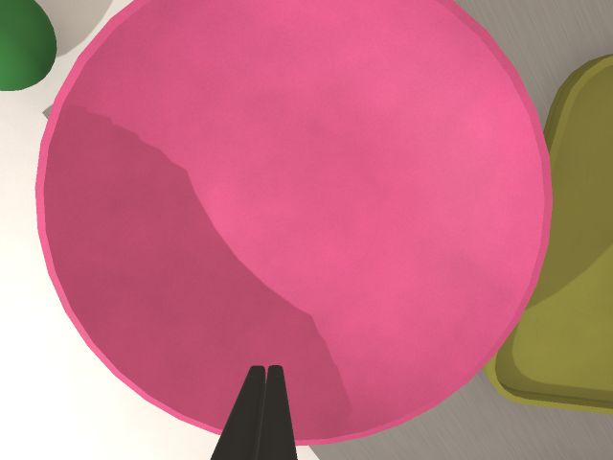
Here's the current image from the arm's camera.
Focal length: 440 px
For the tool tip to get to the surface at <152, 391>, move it 5.5 cm left, 4.7 cm down and 6.2 cm forward.
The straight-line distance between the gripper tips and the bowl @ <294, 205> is 10.3 cm.
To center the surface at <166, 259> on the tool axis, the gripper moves 5.4 cm left and 0.2 cm up.
